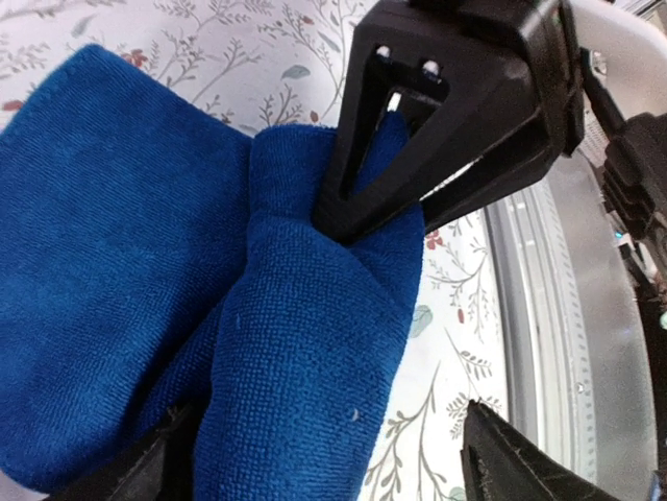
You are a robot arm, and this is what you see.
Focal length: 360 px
<question>how far r the fingers from the layered blue cloth at column 136, row 219
Report lengths in inches.</question>
<answer>3.5</answer>
